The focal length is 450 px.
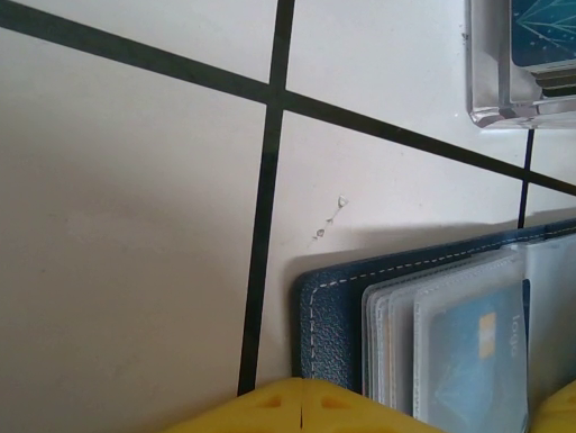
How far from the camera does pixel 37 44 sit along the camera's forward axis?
65mm

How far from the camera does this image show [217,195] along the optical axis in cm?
8.2

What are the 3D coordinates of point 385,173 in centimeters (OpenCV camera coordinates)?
(2.4, -1.0, 10.7)

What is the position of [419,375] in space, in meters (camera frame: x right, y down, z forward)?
(0.029, 0.035, 0.097)

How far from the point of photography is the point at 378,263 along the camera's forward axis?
0.100 meters

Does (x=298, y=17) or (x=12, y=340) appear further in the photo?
(x=298, y=17)

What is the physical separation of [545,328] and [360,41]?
0.108 metres

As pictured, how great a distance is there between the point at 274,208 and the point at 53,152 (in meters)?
0.040

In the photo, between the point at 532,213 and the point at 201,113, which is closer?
the point at 201,113

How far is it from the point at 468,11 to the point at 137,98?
0.318 ft

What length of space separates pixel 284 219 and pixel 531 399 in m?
0.105

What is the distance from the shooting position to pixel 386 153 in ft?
0.352

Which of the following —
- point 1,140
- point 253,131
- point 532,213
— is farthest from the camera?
point 532,213

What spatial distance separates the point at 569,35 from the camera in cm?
11.3

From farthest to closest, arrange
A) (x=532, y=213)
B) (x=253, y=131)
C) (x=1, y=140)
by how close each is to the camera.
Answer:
(x=532, y=213) → (x=253, y=131) → (x=1, y=140)

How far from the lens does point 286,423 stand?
0.229ft

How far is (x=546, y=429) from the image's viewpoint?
12.3 cm

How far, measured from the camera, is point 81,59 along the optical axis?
6.8 cm

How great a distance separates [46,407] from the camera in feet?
0.220

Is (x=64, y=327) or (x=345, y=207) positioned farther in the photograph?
(x=345, y=207)

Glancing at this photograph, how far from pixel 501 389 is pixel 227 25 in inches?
4.43

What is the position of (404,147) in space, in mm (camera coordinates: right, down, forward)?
(29, -17, 111)

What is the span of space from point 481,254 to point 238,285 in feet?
0.243
